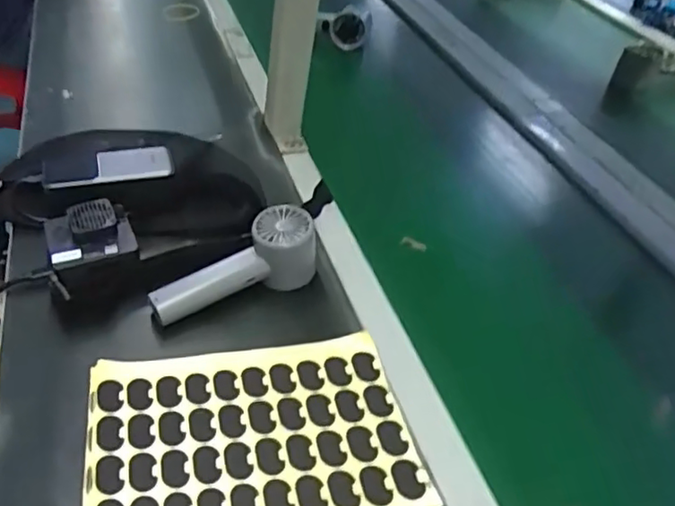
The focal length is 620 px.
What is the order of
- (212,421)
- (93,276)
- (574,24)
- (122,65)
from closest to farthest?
(212,421)
(93,276)
(122,65)
(574,24)

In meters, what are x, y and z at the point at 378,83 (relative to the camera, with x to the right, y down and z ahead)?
(0.066, -0.291, 1.107)

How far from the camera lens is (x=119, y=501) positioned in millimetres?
388

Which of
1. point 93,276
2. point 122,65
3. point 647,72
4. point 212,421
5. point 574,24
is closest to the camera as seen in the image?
point 212,421

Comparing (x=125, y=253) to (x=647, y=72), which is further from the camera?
(x=647, y=72)

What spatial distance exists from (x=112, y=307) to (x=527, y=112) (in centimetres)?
66.9

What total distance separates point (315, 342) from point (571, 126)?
56.7 cm

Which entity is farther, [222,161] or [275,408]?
[222,161]

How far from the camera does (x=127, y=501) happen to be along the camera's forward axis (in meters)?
0.389

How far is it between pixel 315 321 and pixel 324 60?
634 mm

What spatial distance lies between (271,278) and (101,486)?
235mm

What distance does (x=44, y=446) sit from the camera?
0.439 metres

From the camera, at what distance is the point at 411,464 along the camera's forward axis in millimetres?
436

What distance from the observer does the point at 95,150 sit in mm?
623

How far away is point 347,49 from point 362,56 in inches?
1.15

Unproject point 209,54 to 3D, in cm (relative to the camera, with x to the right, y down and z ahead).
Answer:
(-22.0, -34.0, 105.2)

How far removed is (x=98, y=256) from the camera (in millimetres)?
539

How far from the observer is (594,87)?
1351mm

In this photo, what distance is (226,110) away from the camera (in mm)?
1066

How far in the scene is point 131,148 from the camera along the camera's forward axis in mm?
637

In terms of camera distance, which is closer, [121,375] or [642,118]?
[121,375]

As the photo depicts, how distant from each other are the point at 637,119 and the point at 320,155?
0.552m

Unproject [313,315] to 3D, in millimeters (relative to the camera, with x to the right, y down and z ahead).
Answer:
(-22, 55, 545)
